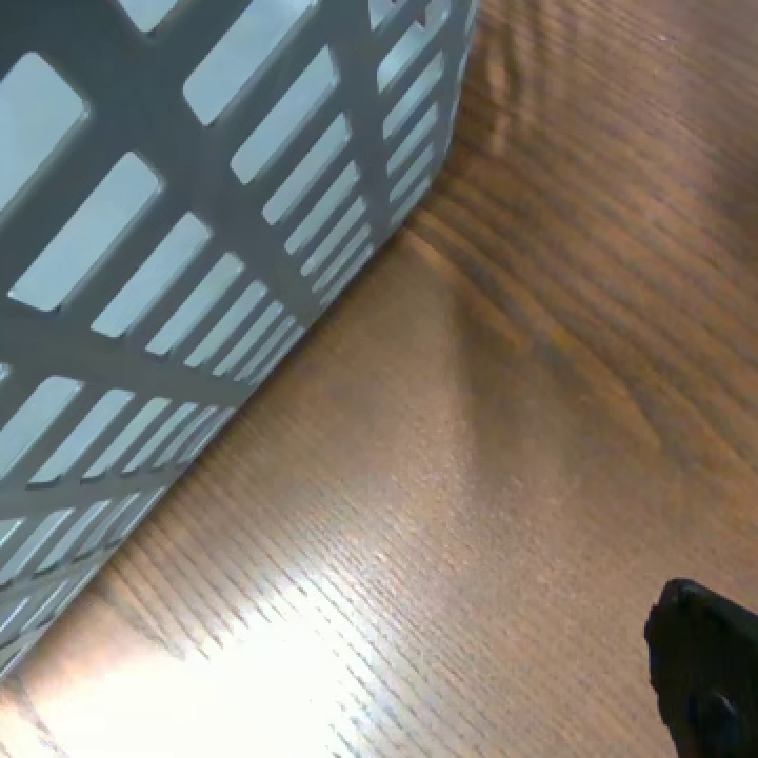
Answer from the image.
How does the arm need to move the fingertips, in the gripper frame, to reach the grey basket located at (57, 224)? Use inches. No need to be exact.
The fingertips need to go 1 in left, 2 in up and 1 in forward.

